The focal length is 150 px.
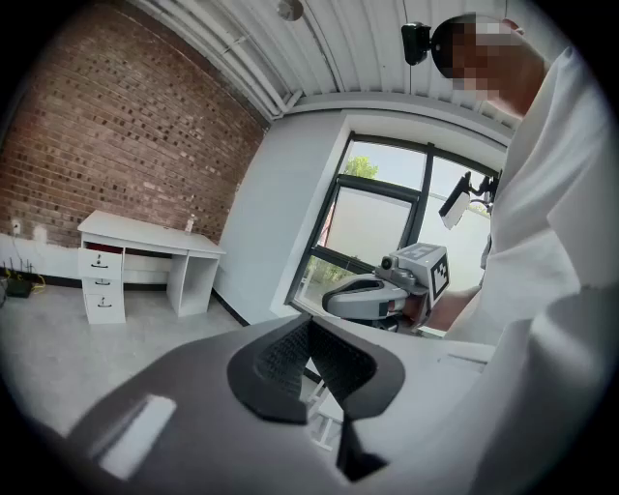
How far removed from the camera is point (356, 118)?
4.115ft

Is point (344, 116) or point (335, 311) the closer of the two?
point (335, 311)

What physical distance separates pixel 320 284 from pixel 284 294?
1.271 feet

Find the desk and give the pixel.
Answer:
[145, 237]

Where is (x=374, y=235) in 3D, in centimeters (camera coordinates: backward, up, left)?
(-135.3, 8.9, -64.8)

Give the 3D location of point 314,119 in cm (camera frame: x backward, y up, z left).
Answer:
(-142.3, 149.6, -7.5)

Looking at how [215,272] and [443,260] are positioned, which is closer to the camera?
[443,260]

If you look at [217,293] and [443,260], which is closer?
[443,260]

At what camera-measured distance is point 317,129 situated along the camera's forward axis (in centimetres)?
137.8

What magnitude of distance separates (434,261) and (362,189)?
1435 millimetres

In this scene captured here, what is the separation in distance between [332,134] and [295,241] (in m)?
1.163

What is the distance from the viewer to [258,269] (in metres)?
1.430

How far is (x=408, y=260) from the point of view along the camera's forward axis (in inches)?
7.47

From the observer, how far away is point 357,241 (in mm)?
1414

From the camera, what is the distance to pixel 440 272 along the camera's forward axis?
167 millimetres

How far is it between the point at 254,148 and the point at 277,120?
56.2 centimetres

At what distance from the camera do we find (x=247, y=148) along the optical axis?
1596 millimetres

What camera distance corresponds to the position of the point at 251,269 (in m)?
1.467
